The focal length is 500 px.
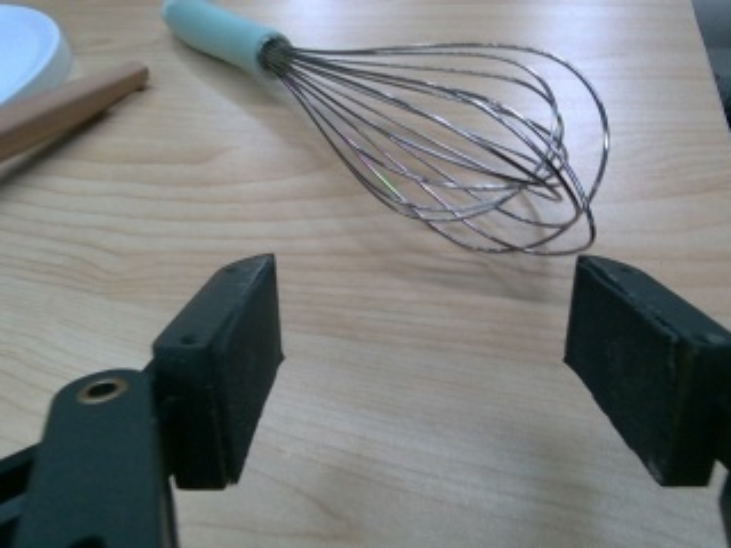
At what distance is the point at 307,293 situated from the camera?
15.9 cm

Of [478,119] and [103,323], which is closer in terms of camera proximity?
[103,323]

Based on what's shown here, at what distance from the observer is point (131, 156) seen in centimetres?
22.4

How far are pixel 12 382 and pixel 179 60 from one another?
0.655ft

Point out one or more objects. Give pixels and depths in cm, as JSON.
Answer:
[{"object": "pale blue handle", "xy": [225, 33], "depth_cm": 24.3}]

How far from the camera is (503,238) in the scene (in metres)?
0.164

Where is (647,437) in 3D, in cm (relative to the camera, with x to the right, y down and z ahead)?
(4.6, 2.6, 7.7)

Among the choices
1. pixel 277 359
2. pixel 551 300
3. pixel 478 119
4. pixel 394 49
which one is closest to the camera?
pixel 277 359

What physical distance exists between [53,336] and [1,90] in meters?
0.173

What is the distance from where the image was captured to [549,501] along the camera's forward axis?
0.110 m

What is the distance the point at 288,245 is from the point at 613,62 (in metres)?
0.176

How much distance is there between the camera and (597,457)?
115 millimetres

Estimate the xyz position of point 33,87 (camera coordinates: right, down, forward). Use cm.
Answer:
(-17.0, -9.6, 26.4)

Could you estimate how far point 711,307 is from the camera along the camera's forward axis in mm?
137

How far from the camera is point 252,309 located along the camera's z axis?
0.089m

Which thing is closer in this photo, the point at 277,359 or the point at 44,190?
the point at 277,359

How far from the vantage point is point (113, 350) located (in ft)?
0.510

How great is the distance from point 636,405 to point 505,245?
0.087 metres
